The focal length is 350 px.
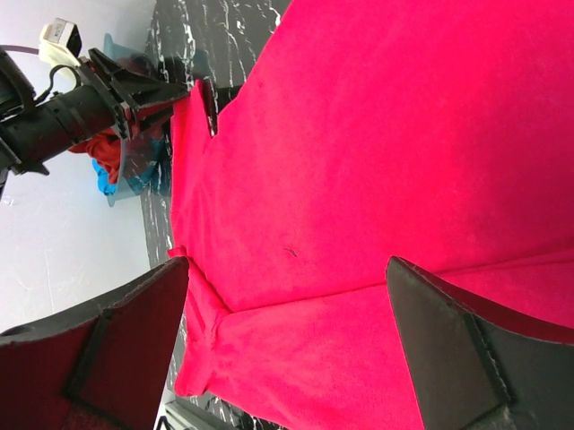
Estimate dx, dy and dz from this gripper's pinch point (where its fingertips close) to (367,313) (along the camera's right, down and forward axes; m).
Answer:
(0.049, 0.039, 0.069)

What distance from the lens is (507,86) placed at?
0.463 ft

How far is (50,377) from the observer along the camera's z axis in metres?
0.064

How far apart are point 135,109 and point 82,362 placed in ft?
1.351

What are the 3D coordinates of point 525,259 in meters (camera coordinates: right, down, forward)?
(0.095, 0.016, 0.141)

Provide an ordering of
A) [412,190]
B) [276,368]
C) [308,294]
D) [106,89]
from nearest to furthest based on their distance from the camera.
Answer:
[412,190] < [308,294] < [276,368] < [106,89]

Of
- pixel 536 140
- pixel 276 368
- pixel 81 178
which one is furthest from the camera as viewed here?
pixel 81 178

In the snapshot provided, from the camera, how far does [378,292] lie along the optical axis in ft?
0.683

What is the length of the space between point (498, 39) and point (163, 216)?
650 millimetres

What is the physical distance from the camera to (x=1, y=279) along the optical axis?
2.455 feet

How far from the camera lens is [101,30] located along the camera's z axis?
0.661 meters

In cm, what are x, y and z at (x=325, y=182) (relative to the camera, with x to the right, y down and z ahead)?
(2.4, -2.6, 24.7)

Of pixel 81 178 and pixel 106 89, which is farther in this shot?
pixel 81 178

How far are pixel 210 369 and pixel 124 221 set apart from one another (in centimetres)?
55.9

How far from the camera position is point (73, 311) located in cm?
8.9

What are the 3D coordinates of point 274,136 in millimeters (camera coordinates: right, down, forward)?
(-13, -70, 300)

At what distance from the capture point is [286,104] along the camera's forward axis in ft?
0.916

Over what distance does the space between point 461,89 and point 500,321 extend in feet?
0.383

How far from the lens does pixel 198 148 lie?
1.531 ft

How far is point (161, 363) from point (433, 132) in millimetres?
155

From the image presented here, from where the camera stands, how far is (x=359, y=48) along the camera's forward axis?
208 mm

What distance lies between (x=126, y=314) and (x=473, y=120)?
155 millimetres

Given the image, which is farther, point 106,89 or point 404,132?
point 106,89

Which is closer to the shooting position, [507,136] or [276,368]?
[507,136]

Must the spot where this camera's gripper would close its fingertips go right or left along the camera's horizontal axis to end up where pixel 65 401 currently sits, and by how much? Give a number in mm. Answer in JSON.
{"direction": "left", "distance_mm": 43}

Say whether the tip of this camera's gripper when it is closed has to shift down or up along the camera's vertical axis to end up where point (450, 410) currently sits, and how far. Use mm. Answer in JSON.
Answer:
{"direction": "down", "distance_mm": 32}

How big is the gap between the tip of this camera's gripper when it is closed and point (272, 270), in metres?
0.177
